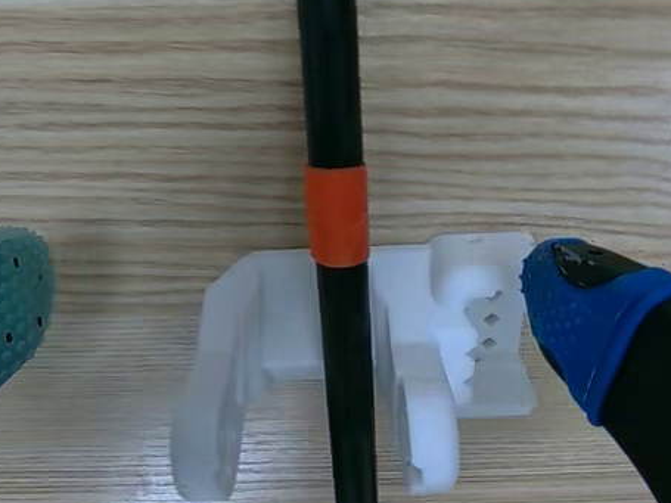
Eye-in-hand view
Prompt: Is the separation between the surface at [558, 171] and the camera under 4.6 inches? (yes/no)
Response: No

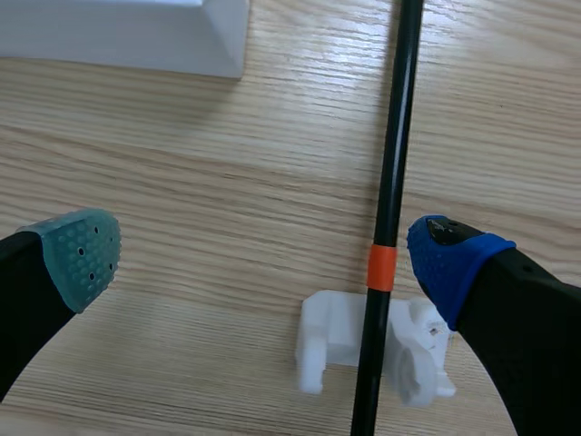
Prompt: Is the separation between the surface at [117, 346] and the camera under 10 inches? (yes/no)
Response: Yes

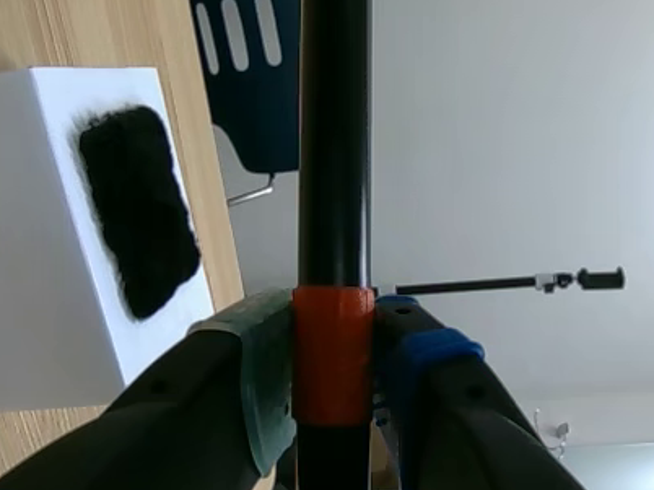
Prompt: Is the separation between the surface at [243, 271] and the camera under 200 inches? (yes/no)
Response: Yes

